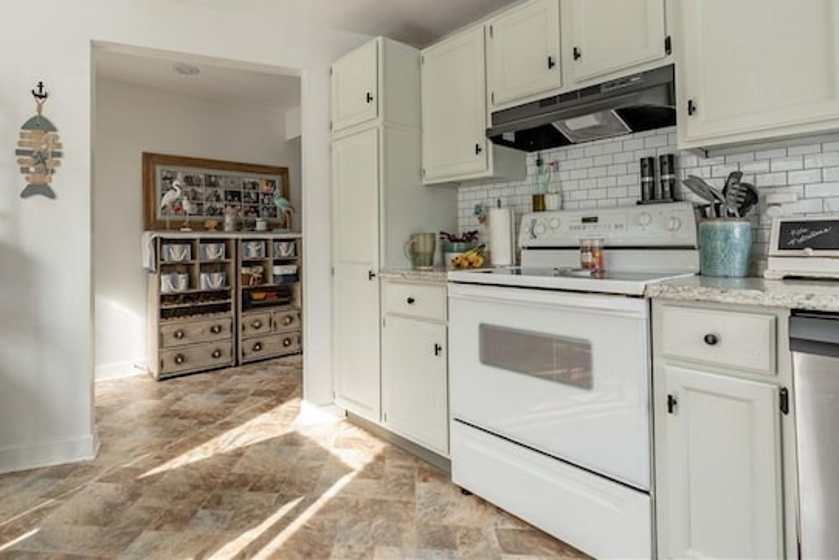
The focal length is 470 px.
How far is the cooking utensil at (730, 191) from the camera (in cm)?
172.8
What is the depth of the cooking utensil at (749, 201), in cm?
174.7
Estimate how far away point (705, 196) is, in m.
1.771
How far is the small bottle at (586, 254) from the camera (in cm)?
209.0
